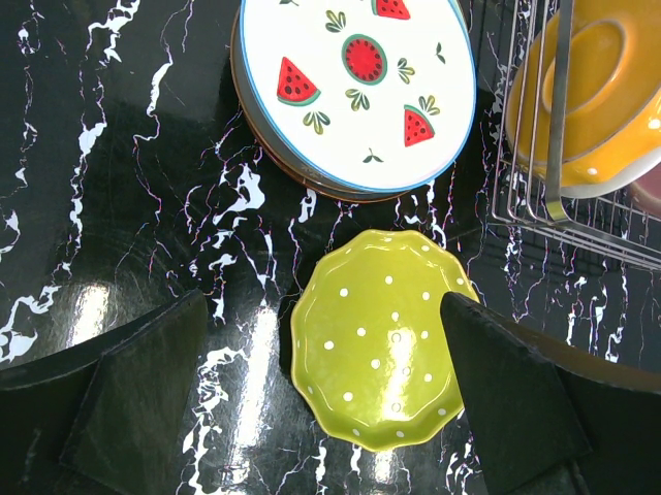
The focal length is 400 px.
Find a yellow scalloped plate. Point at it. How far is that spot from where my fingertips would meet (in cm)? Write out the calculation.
Where the fingertips would meet: pixel (326, 303), depth ≈ 14.9 cm
Yellow scalloped plate: pixel (373, 371), depth ≈ 36.2 cm
Forward = object depth - fingertip depth = 36.2 - 14.9 = 21.3 cm
Right of the fingertips ≈ 3.9 cm
Down from the fingertips ≈ 8.9 cm
Total distance = √(forward² + right² + down²) = √(21.3² + 3.9² + 8.9²) = 23.4 cm
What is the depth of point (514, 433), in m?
0.093
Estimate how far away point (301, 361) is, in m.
0.331
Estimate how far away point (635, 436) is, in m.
0.058
